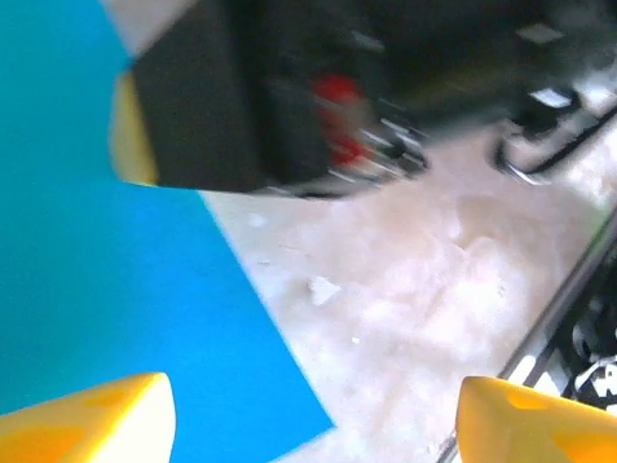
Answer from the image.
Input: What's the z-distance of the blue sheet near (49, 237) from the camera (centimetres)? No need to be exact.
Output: Approximately 17 cm
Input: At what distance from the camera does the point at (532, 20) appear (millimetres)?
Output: Approximately 113 mm
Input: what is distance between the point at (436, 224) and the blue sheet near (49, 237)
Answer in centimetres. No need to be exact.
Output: Approximately 18 cm
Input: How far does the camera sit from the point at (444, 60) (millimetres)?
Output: Approximately 120 mm
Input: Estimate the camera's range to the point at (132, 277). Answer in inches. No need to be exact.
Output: Approximately 7 in
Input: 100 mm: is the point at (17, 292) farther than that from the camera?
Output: Yes
